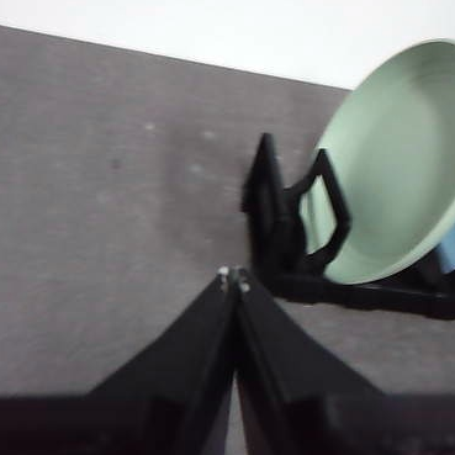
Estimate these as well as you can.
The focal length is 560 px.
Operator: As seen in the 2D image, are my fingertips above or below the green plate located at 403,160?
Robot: Below.
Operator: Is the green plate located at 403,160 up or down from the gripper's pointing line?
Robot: Down.
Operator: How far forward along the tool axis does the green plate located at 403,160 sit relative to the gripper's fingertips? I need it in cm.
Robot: 31.0 centimetres.
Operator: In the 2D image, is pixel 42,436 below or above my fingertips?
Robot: Below.
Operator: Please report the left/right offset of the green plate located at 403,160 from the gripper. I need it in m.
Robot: 0.136 metres right.
